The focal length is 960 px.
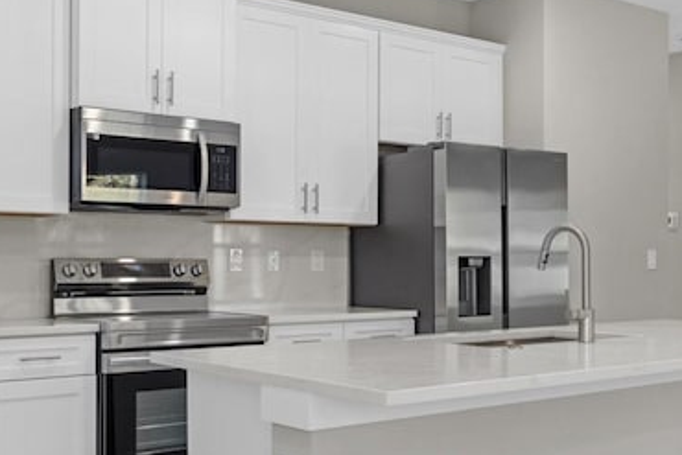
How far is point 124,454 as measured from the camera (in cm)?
391

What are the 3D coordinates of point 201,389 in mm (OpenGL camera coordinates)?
(-369, -434, -2606)

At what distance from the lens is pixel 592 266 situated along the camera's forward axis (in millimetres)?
5430

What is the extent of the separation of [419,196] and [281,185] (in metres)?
0.67

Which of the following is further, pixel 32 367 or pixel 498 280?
pixel 498 280

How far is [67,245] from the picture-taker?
435 cm

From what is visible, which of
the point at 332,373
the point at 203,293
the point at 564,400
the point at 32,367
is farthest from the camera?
the point at 203,293

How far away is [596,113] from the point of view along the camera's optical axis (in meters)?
5.49

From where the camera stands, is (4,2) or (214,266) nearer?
(4,2)

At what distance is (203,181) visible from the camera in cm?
426

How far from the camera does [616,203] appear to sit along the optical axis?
18.3 ft

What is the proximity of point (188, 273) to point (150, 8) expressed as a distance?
4.02 feet

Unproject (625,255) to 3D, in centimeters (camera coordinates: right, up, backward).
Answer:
(170, -16, -560)

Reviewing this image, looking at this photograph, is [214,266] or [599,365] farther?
[214,266]

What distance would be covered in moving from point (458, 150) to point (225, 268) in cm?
128

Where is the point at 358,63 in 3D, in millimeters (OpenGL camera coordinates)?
(93, 837, -4944)

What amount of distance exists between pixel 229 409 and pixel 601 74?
3788 millimetres

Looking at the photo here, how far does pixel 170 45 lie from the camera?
14.0 feet

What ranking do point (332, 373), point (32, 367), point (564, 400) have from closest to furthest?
point (332, 373)
point (564, 400)
point (32, 367)

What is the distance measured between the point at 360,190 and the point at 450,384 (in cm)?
303

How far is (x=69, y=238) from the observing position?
4351 mm

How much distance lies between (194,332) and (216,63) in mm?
1213

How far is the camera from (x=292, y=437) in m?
2.21
